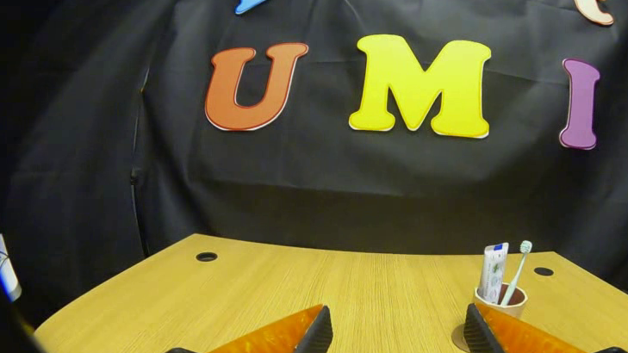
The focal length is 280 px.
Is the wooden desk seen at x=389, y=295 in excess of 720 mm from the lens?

no

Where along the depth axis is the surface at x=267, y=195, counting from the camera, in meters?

0.679 m

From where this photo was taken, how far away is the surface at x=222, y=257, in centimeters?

59.0 cm

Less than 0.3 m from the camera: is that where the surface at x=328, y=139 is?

no

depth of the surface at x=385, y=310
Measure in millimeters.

381 mm

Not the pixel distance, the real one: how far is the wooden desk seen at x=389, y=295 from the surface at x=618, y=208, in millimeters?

709 mm

